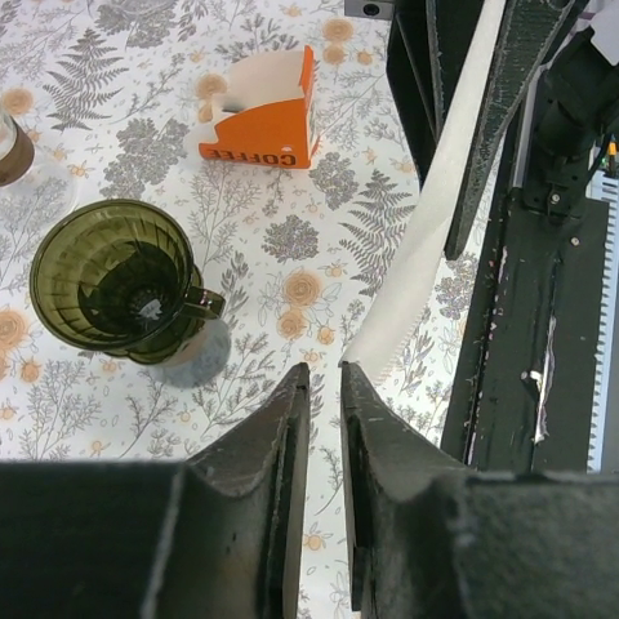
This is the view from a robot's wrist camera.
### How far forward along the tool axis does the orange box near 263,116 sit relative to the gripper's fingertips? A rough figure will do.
0.38 metres forward.

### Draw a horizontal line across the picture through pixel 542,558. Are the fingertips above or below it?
Above.

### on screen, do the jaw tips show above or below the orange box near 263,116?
Below.

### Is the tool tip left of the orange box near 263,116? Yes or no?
no

